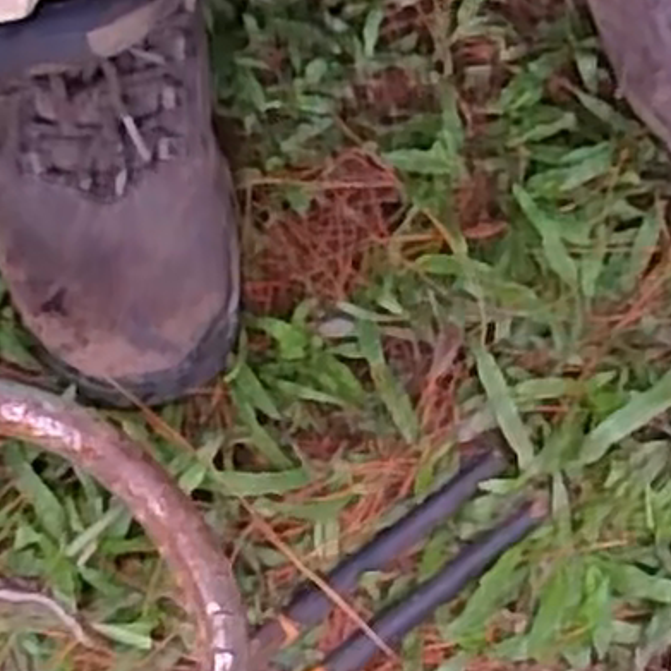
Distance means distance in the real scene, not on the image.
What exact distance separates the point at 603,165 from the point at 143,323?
0.768ft

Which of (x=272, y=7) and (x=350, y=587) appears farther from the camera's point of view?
(x=272, y=7)

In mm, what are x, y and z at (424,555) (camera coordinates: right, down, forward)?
(39, 97, 534)

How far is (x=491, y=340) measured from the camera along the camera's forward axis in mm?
564

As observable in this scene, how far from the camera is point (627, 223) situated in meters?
0.585

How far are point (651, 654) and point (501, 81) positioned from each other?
288 millimetres

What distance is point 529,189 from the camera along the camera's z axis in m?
0.588

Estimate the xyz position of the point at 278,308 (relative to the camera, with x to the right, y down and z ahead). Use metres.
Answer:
(-0.027, -0.013, 0.587)

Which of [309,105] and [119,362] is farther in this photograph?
[309,105]

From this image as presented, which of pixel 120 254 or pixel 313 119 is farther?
pixel 313 119

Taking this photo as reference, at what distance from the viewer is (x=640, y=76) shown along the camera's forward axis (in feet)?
1.902

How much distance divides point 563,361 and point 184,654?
0.213 metres

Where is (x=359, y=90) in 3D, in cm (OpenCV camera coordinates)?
(1.2, -12.0, 61.3)

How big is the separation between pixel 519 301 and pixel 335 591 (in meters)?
0.159

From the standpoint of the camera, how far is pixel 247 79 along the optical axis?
2.000ft

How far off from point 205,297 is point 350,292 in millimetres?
70

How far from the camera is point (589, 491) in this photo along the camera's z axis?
535 mm

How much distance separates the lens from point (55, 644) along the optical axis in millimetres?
515

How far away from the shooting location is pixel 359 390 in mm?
559

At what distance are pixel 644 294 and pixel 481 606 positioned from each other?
16.7cm

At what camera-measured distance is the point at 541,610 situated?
0.510 m
